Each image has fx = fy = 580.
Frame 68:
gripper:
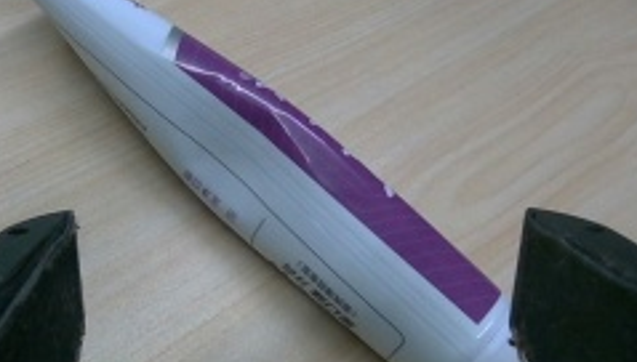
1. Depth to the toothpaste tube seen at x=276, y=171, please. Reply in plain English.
Approximately 14.1 centimetres.
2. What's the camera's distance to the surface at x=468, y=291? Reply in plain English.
Approximately 13.2 centimetres.
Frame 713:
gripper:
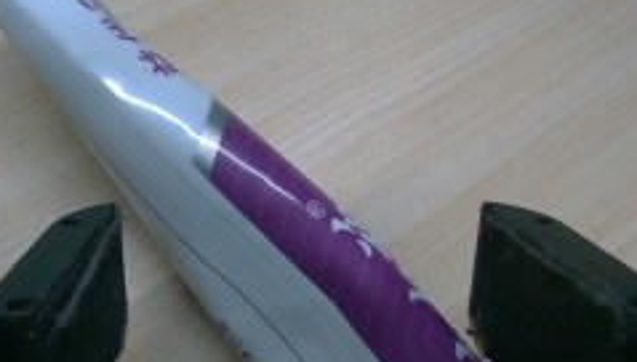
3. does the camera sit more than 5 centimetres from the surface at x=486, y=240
yep
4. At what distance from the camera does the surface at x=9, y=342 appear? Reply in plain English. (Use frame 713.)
Maybe 5.9 centimetres.
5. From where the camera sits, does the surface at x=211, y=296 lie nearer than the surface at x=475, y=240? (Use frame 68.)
yep
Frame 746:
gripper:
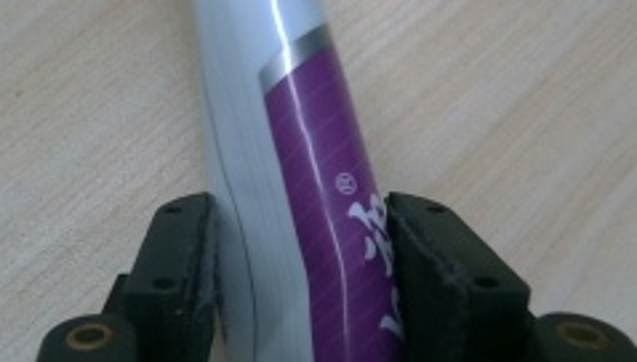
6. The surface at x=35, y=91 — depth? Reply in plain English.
The surface at x=35, y=91 sits about 12.1 centimetres away.
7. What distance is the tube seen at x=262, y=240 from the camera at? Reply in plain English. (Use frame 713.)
It's about 9.7 centimetres away.
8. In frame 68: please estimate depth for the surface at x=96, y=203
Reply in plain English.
Roughly 15.5 centimetres.
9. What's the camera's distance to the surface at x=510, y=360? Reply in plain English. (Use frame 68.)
Roughly 13.1 centimetres from the viewpoint.
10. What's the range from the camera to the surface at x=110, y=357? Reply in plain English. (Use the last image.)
6.0 centimetres, roughly.
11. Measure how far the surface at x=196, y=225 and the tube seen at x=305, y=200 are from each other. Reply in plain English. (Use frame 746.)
I'd say 1.7 centimetres.
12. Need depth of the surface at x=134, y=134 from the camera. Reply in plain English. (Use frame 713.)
It's roughly 10.0 centimetres from the lens.
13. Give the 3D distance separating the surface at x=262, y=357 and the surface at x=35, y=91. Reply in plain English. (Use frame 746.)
Around 7.9 centimetres, point to point.
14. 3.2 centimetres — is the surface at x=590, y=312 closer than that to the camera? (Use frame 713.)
nope
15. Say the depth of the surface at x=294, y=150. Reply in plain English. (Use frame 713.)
Its depth is about 14.0 centimetres.
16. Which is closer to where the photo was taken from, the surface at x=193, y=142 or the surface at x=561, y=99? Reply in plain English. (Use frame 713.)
That would be the surface at x=193, y=142.
